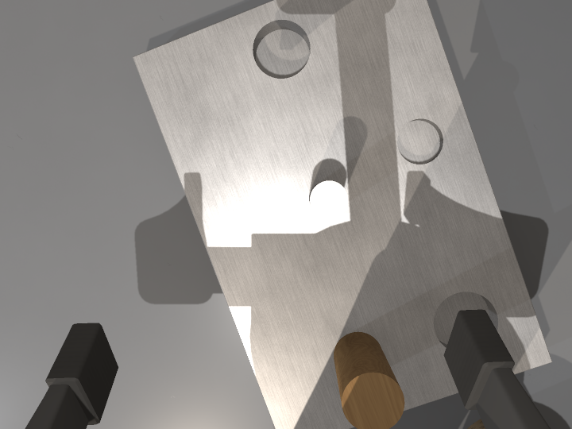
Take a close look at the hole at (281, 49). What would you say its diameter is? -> about 1.1in
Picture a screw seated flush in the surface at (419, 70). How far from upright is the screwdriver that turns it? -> about 0°
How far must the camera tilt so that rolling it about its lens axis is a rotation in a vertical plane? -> about 85°
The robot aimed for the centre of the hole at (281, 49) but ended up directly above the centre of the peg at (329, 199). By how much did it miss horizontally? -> about 3.0in
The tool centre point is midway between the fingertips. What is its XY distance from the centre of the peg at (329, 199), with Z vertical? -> about 1.4in
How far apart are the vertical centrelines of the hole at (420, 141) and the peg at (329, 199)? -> about 2.1in
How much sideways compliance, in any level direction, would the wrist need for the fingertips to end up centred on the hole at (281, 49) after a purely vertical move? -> about 4.2in
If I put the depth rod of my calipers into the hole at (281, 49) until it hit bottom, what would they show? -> about 0.5in
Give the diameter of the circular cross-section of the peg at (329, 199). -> about 0.6in
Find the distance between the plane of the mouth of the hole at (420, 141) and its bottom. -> about 0.2in
